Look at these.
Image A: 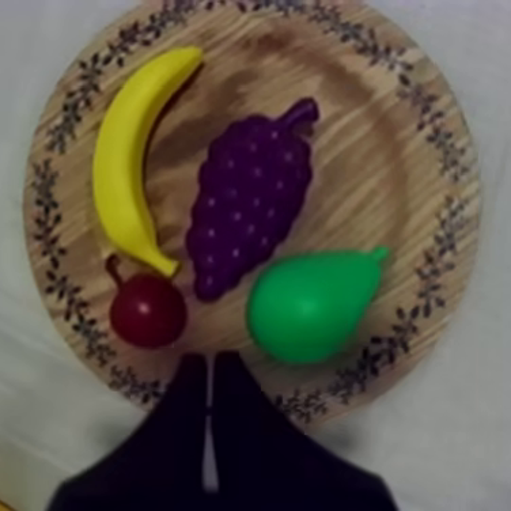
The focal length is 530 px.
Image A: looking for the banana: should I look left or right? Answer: Left
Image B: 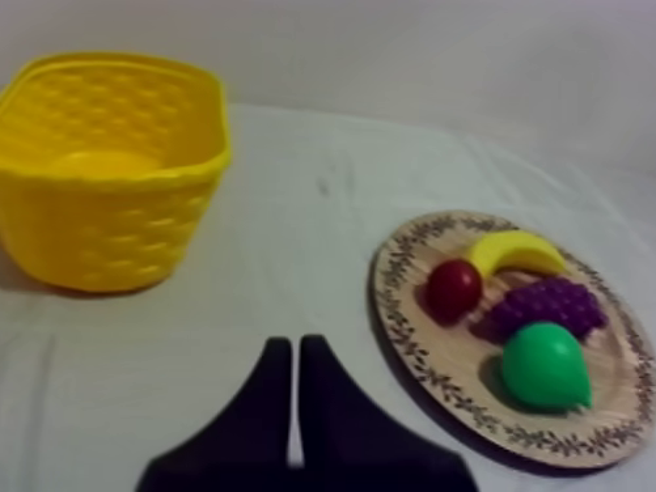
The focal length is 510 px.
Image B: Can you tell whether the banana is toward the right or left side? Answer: Right
